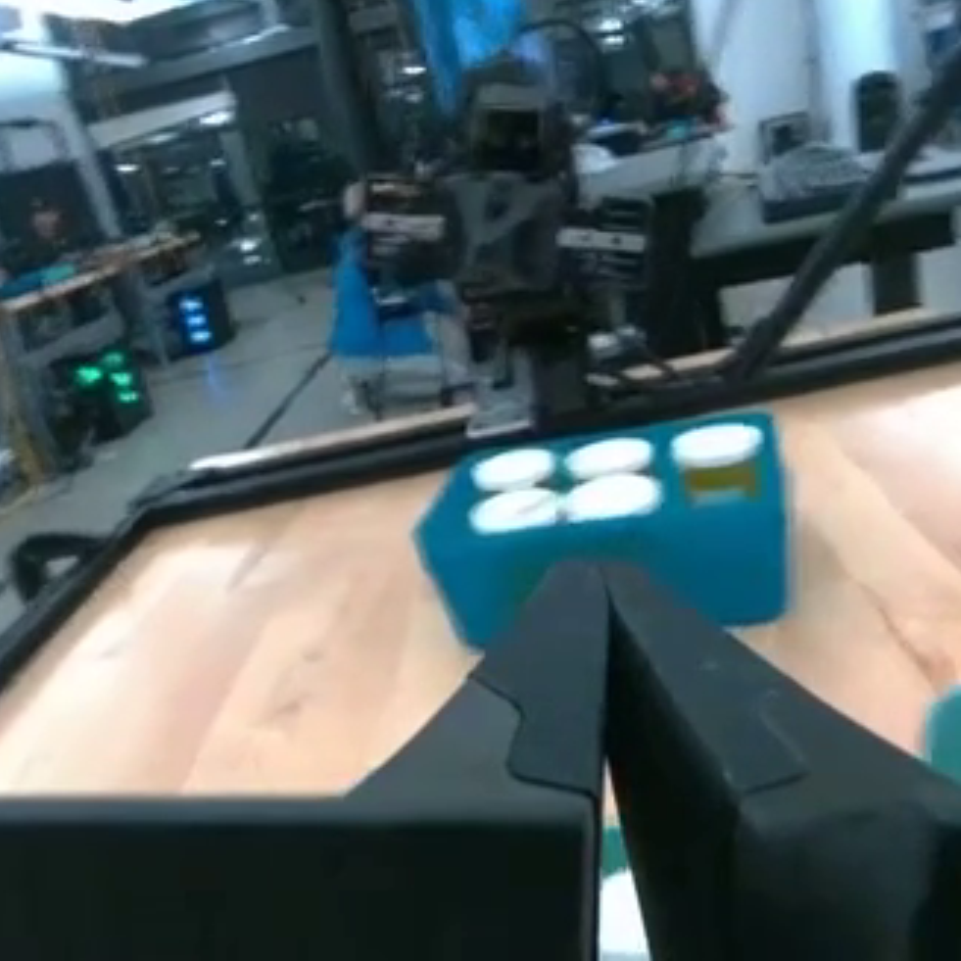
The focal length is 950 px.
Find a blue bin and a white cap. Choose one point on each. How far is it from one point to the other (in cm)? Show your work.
Blue bin: at (706, 548), depth ≈ 43.9 cm
White cap: at (518, 509), depth ≈ 47.1 cm
Gap in the image plane ≈ 8.8 cm
Depth gap = 47.1 − 43.9 = 3.2 cm
Straight-line distance = √(gap in the image plane² + depth gap²) = √(8.8² + 3.2²) = 9.4 cm
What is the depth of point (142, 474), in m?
4.146
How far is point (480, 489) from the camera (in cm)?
53.4
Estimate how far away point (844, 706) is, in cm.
38.0
